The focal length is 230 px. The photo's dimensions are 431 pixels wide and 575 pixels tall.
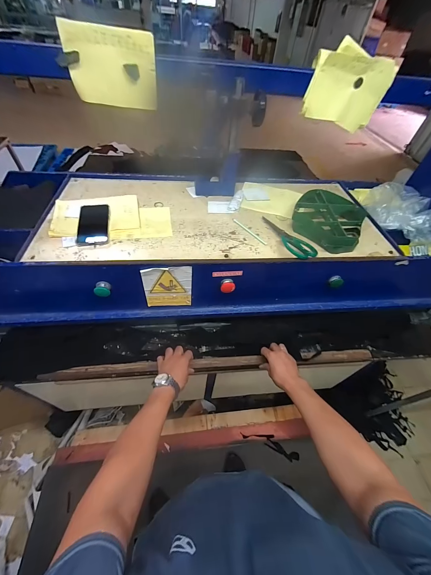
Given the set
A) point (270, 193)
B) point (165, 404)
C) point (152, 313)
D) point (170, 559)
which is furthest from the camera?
point (270, 193)

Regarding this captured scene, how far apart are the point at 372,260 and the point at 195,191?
60.2cm

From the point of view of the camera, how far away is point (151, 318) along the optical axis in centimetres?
72.2

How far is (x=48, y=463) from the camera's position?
4.248 ft

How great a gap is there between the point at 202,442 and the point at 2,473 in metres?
1.125

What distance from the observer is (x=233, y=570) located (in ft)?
0.698

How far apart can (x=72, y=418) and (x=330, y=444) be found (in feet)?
5.161

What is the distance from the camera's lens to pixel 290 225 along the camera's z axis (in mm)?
729

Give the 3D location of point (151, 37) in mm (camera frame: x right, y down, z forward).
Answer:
(-152, -597, 548)

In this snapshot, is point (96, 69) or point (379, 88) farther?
point (379, 88)

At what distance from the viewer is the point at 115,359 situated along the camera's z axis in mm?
718

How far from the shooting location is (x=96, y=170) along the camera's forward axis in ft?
5.849

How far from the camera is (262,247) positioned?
645 mm

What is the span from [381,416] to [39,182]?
2322 millimetres

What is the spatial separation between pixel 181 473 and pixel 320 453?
1.194 metres

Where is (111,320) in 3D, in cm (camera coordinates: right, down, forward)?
(-32.3, 10.2, 71.3)

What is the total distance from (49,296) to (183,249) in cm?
39.1

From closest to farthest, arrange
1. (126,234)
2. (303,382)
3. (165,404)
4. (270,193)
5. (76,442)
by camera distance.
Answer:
(165,404), (303,382), (126,234), (270,193), (76,442)

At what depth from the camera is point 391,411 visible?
1.612 meters

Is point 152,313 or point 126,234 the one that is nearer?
point 126,234

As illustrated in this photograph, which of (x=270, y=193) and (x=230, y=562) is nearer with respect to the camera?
(x=230, y=562)

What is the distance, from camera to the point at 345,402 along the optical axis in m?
1.576

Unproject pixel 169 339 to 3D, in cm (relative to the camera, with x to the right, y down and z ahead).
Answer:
(-15.1, 17.2, 75.3)
